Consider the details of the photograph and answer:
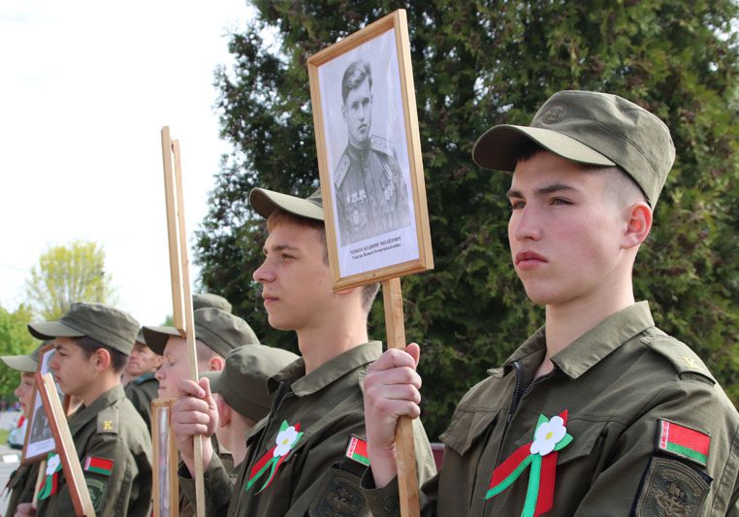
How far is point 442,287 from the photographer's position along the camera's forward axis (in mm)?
7555

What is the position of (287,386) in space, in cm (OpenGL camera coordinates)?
(-34, -53, -373)

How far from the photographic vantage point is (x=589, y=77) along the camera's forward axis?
7.68m

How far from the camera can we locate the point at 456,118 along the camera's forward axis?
7.84m

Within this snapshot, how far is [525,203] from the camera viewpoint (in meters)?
2.56

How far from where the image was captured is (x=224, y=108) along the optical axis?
904 cm

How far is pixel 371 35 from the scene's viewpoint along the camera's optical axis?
8.98 feet

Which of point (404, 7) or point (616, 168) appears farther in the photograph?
point (404, 7)

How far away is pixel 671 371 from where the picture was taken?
2.20 metres

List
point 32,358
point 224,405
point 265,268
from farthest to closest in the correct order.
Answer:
point 32,358, point 224,405, point 265,268

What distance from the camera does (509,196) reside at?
263 centimetres

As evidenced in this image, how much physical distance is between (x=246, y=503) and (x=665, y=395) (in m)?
1.86

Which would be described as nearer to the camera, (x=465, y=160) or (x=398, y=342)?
(x=398, y=342)

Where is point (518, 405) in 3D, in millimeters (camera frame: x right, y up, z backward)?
(405, -401, -2455)

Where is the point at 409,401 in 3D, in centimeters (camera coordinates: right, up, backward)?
(11, -39, -248)

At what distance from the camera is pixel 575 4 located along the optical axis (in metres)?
7.81

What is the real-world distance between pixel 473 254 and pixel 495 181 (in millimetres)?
629

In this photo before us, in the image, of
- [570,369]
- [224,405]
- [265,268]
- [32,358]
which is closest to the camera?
[570,369]

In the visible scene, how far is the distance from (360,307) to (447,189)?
425 centimetres

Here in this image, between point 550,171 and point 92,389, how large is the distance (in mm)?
4377

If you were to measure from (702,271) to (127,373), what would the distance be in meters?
5.45

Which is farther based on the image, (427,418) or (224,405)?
(427,418)

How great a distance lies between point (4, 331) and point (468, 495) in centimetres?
5962
